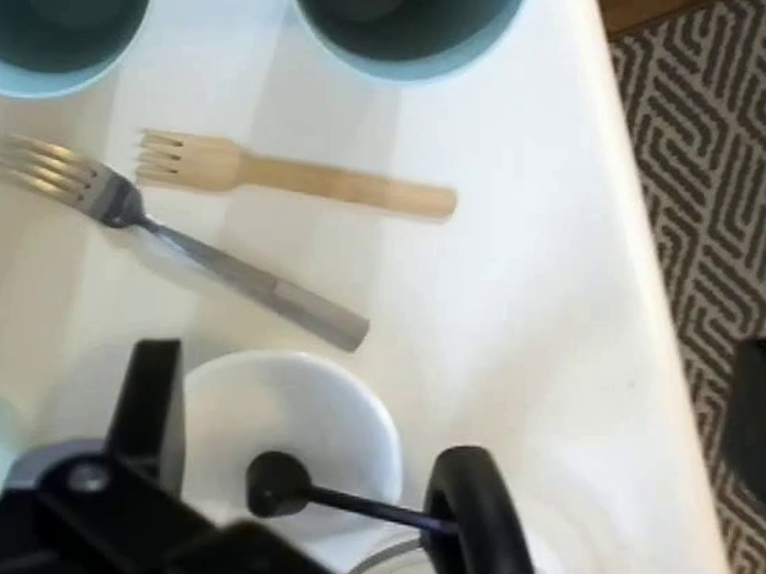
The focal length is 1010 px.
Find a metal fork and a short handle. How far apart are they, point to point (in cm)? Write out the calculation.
Metal fork: at (42, 166), depth ≈ 48.6 cm
Short handle: at (323, 318), depth ≈ 50.4 cm
Difference in the image plane ≈ 15.5 cm
Depth difference = 50.4 - 48.6 = 1.8 cm
Straight-line distance = √(difference in the image plane² + depth difference²) = √(15.5² + 1.8²) = 15.6 cm
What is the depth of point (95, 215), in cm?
48.9
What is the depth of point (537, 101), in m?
0.49
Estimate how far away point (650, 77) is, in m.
1.44
